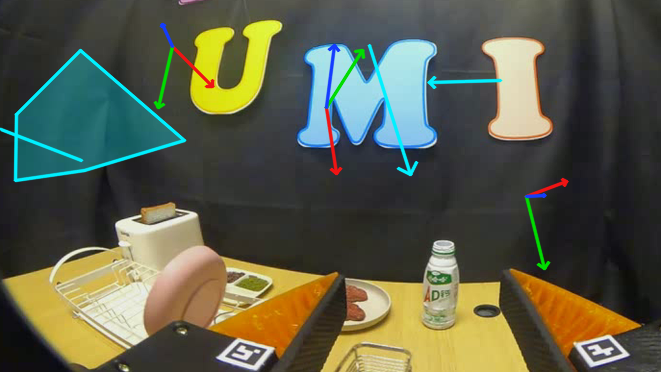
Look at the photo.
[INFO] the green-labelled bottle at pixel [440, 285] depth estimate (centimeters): 46
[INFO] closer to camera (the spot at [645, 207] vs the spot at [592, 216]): spot at [645, 207]
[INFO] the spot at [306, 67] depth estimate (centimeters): 76
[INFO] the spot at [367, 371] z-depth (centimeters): 39
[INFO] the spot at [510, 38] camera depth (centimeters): 60
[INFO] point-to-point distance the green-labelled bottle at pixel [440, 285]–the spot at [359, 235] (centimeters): 32
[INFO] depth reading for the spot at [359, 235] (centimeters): 76
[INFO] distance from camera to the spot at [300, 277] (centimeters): 76
